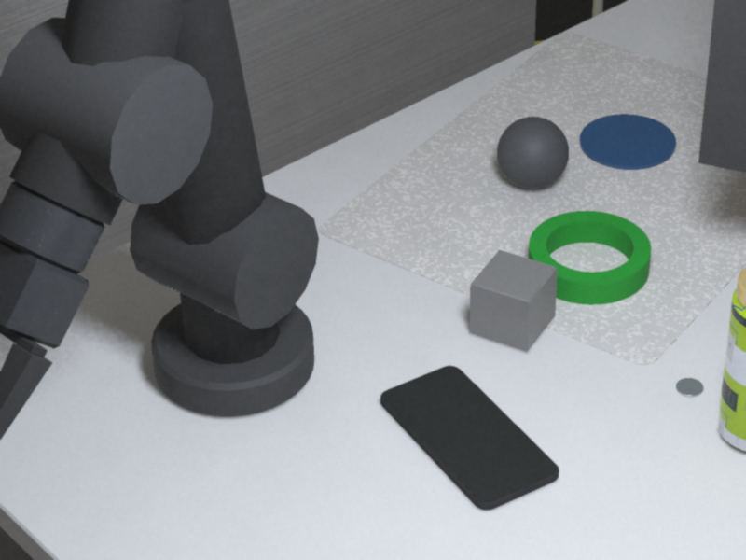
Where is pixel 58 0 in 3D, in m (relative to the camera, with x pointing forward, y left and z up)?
(1.907, 0.313, 0.278)

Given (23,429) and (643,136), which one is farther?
(643,136)

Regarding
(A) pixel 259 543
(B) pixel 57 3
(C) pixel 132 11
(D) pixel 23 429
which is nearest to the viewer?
(C) pixel 132 11

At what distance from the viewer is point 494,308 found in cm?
158.4

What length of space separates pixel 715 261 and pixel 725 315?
7.6 cm

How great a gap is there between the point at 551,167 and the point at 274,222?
37.8cm

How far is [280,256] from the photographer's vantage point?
4.859 ft

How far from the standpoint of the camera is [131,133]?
127.0cm

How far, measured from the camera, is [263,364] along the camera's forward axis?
5.036ft

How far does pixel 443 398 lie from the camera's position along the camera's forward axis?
1.539 m

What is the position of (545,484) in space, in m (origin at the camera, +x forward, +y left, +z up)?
(1.464, -0.132, -0.157)

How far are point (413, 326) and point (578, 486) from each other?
23.5 centimetres

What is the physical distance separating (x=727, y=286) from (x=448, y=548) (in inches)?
15.83

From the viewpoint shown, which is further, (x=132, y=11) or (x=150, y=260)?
(x=150, y=260)

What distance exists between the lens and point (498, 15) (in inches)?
93.44

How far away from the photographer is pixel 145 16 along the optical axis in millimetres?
1277

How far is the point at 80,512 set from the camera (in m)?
1.454
